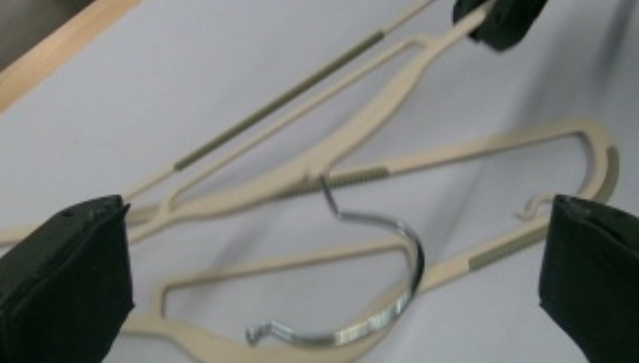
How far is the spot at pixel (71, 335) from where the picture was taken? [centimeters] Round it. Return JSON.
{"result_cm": 7}
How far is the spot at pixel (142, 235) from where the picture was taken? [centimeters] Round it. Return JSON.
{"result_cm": 30}
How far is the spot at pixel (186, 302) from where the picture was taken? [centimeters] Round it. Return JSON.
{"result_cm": 27}
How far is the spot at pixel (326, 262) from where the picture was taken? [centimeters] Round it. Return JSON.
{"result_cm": 28}
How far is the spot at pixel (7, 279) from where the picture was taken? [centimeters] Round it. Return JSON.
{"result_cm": 6}
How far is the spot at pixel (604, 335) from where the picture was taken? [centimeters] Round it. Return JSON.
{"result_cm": 8}
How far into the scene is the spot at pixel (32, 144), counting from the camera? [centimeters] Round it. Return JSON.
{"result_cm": 37}
